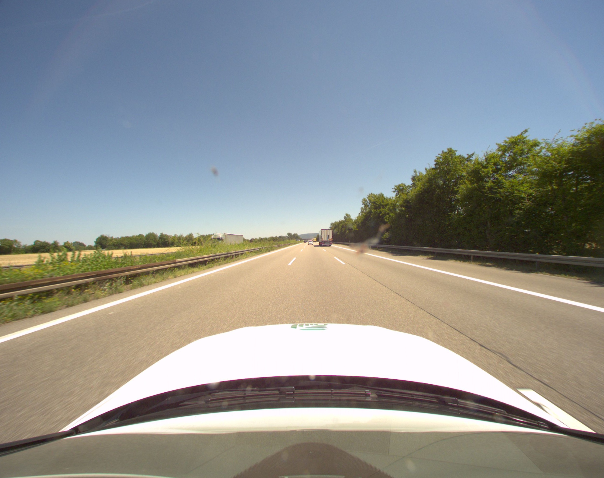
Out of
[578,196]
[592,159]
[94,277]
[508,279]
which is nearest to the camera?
[94,277]

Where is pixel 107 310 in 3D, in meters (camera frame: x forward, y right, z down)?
(5.05, -4.44, 1.61)

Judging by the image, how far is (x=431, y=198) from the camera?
2233cm

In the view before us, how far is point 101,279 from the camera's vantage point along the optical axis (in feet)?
22.8

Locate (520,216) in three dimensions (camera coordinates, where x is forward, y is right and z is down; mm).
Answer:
(12738, 12081, -1198)

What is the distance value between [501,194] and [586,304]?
38.0ft

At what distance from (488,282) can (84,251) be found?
13.6 m

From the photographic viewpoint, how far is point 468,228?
57.9ft

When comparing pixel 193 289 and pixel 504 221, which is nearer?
pixel 193 289

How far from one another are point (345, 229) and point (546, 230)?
6658cm

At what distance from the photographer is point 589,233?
1036cm

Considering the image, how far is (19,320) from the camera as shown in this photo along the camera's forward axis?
14.9ft

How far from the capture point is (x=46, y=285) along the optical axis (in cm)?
555

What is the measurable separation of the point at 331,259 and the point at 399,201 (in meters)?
20.2

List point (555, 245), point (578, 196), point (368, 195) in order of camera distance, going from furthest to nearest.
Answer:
point (368, 195) → point (555, 245) → point (578, 196)

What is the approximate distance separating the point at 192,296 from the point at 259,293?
6.12ft

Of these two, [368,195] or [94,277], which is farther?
[368,195]

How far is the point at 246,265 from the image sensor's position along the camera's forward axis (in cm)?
1427

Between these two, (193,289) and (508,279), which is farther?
(508,279)

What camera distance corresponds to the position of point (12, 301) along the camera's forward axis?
5.12 m

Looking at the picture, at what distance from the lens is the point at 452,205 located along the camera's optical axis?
2090 centimetres

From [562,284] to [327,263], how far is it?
10.1m

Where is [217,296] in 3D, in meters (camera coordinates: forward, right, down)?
(6.23, -2.45, 1.61)
